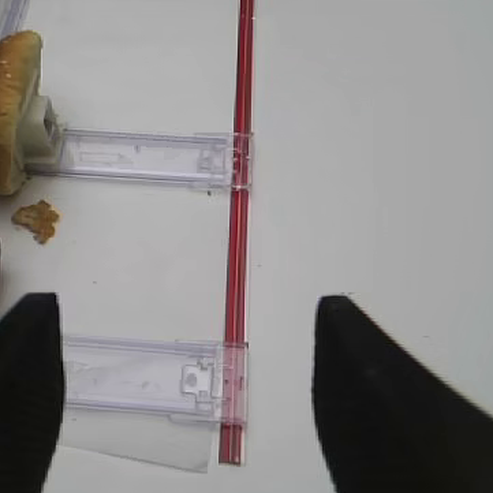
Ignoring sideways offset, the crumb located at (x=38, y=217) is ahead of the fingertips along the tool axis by 241mm.
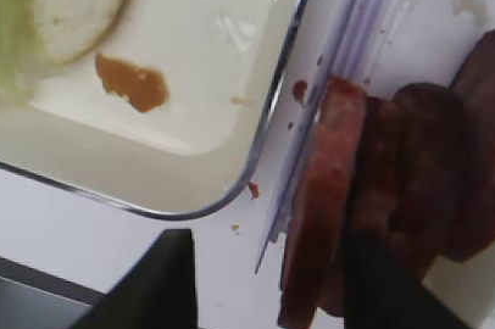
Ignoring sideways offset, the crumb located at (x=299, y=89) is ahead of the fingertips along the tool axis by 81mm.
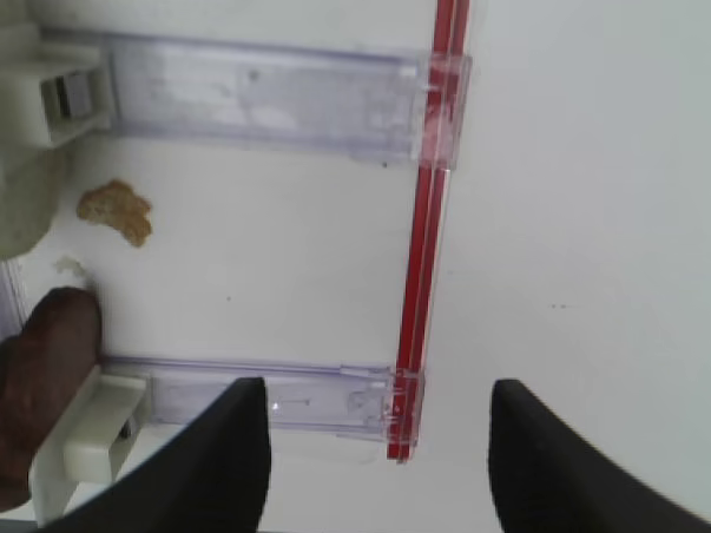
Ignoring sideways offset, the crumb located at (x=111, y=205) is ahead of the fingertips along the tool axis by 106mm.
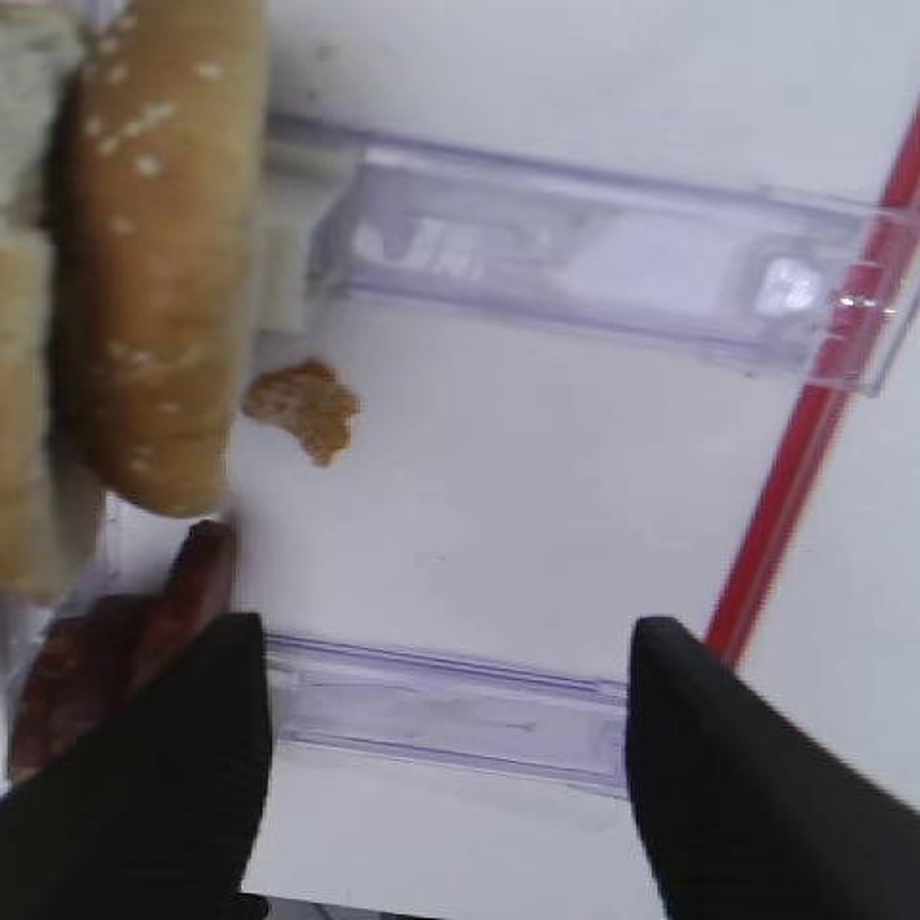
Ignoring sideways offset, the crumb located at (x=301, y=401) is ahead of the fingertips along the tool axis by 101mm.
